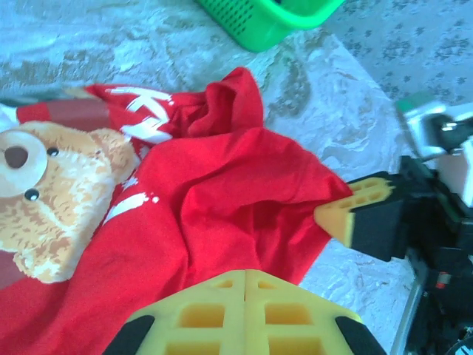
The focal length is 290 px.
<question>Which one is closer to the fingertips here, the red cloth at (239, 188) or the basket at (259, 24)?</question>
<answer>The red cloth</answer>
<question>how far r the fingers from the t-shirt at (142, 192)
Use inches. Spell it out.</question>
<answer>Six inches</answer>
